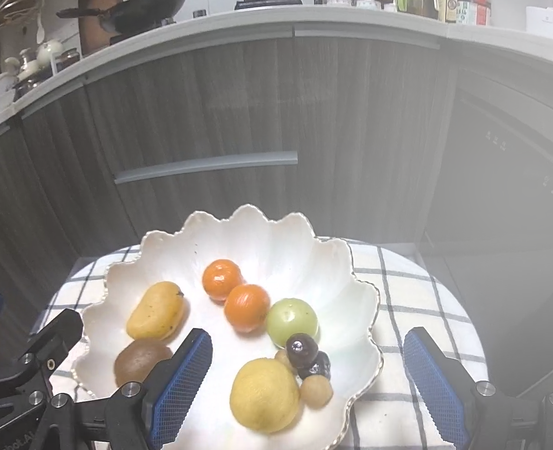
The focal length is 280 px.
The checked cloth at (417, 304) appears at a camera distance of 280 mm.
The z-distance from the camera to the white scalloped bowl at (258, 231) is 331 mm.
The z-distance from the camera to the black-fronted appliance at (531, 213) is 334 mm.
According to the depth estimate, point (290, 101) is 657 mm from the camera.
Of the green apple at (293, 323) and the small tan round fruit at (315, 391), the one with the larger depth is the green apple.
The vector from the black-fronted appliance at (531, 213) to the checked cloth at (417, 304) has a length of 303 mm.
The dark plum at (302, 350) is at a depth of 204 mm.
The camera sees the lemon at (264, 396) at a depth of 170 mm.
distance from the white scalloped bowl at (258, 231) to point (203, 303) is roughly 105 mm
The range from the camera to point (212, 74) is 621 mm.
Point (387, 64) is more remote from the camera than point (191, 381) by 483 mm.
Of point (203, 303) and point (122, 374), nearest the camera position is point (122, 374).
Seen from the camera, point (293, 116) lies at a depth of 682 mm.
